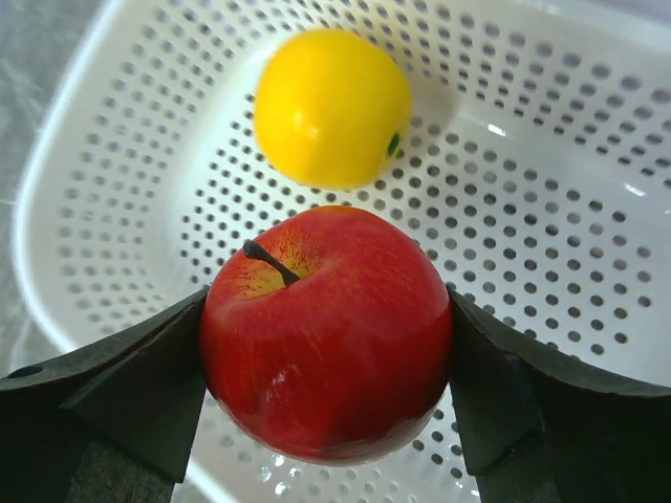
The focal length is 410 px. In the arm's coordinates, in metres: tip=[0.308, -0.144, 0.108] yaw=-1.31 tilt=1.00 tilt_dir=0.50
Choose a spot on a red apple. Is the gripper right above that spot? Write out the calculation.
Red apple: at (327, 335)
Where the gripper would land: (328, 300)
Gap right in the image ≈ 0.019 m
Gap up in the image ≈ -0.006 m
Image right, in the arm's axes = (cos(yaw), sin(yaw)) = (cos(-1.31), sin(-1.31)) = (0.258, -0.966)
Image up, in the arm's axes = (-sin(yaw), cos(yaw)) = (0.966, 0.258)
Move = gap right * image right + gap up * image up = 0.019 * (0.258, -0.966) + (-0.006) * (0.966, 0.258) = (-0.001, -0.020) m
Goal = tip + move = (0.308, -0.144) + (-0.001, -0.020) = (0.307, -0.164) m
Length of the move = sqrt((-0.001)^2 + (-0.020)^2) = 0.02002 m
Lined up (within 0.02 m)? 0.02002 >= 0.02, so no
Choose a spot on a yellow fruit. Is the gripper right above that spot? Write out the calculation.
Yellow fruit: at (332, 105)
Where the gripper would land: (328, 300)
Gap right in the image ≈ -0.008 m
Gap up in the image ≈ 0.083 m
Image right, in the arm's axes = (cos(yaw), sin(yaw)) = (cos(-1.31), sin(-1.31)) = (0.258, -0.966)
Image up, in the arm's axes = (-sin(yaw), cos(yaw)) = (0.966, 0.258)
Move = gap right * image right + gap up * image up = -0.008 * (0.258, -0.966) + 0.083 * (0.966, 0.258) = (0.078, 0.029) m
Goal = tip + move = (0.308, -0.144) + (0.078, 0.029) = (0.386, -0.115) m
Length of the move = sqrt(0.078^2 + 0.029^2) = 0.083 m
Lined up (within 0.02 m)? 0.083 >= 0.02, so no
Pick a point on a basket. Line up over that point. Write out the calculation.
Basket: at (85, 157)
Where the gripper would land: (328, 300)
Gap right in the image ≈ -0.167 m
Gap up in the image ≈ 0.079 m
Image right, in the arm's axes = (cos(yaw), sin(yaw)) = (cos(-1.31), sin(-1.31)) = (0.258, -0.966)
Image up, in the arm's axes = (-sin(yaw), cos(yaw)) = (0.966, 0.258)
Move = gap right * image right + gap up * image up = -0.167 * (0.258, -0.966) + 0.079 * (0.966, 0.258) = (0.033, 0.182) m
Goal = tip + move = (0.308, -0.144) + (0.033, 0.182) = (0.341, 0.038) m
Length of the move = sqrt(0.033^2 + 0.182^2) = 0.185 m
Lined up already (within 0.02 m)? 0.185 >= 0.02, so no
